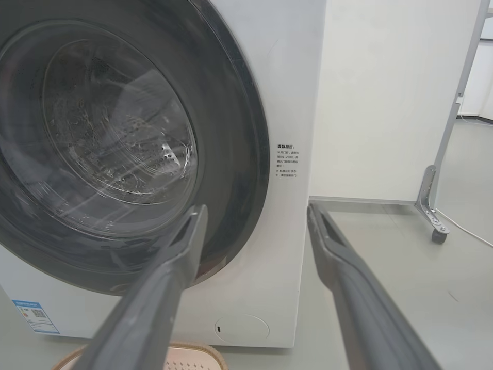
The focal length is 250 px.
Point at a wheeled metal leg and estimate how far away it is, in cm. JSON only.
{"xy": [441, 231], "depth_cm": 91.0}
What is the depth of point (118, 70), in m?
0.339
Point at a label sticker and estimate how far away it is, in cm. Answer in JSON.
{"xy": [30, 308], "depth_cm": 52.0}
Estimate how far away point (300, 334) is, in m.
0.622
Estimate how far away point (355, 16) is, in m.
0.773
